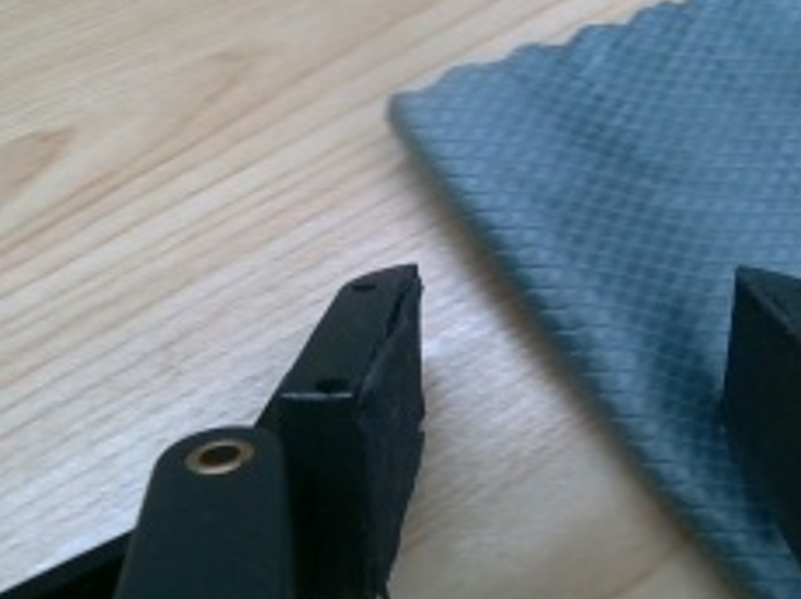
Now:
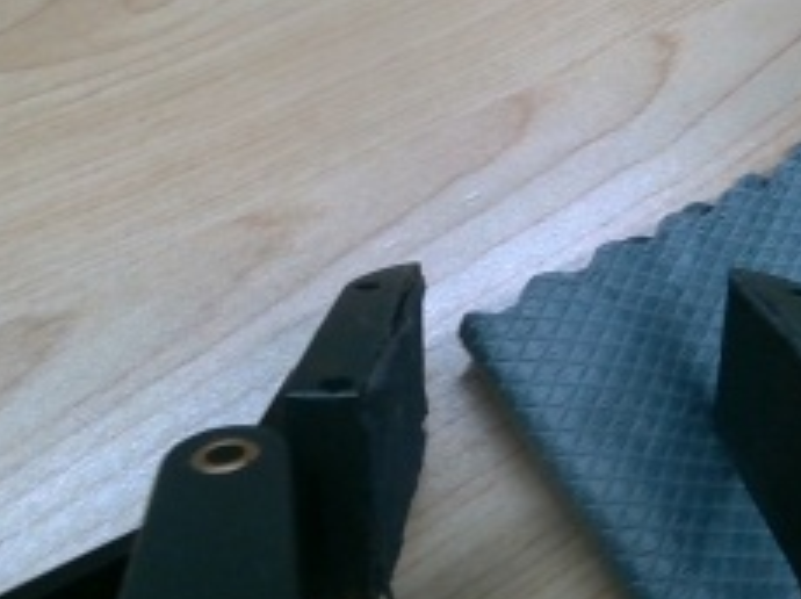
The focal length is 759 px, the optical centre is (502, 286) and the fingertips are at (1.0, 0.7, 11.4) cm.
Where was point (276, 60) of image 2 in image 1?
out of view
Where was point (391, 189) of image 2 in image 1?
[344, 29]
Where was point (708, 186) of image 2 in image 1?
[629, 13]
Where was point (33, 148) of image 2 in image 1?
[45, 11]
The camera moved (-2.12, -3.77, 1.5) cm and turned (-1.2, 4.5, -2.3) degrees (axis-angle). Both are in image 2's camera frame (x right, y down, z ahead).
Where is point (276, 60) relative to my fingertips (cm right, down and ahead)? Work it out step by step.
In image 1: out of view, so can't triangulate
Depth by eye ~ 13.5 cm
Right of the camera = (x - centre x) * depth / focal length = (276 - 502) * 13.5 / 759 = -4.0 cm
Down from the camera = (y - centre y) * depth / focal length = (60 - 286) * 13.5 / 759 = -4.0 cm
From the fingertips = (right, down, depth) - fingertips = (-4.0, -4.0, 13.5) - (1.0, 0.7, 11.4) = (-5.0, -4.7, 2.1) cm
Would the fingertips close on that exact spot? no
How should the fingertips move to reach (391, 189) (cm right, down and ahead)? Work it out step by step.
In image 1: (344, 29)
Lens distortion: small
Corrected for the turn = (344, 29) rotated by (1.2, -4.5, 2.3) degrees = (290, -2)
Disparity in y = -2 - 189 = -191 px
Pixels from centre = -2 - 286 = -288 px
Depth = (focal length * move down - pixels from centre * move ahead) / disparity = (759 * (-3.77) - (-288) * 1.5) / (-191) = (-2861.43 - (-432)) / (-191) = -2429.43 / (-191) = 12.7 cm
Right of the camera = (x - centre x) * depth / focal length = (391 - 502) * 12.7 / 759 = -1.9 cm
Down from the camera = (y - centre y) * depth / focal length = (189 - 286) * 12.7 / 759 = -1.6 cm
From the fingertips = (right, down, depth) - fingertips = (-1.9, -1.6, 12.7) - (1.0, 0.7, 11.4) = (-2.9, -2.3, 1.3) cm
Would the fingertips close on that exact spot? no
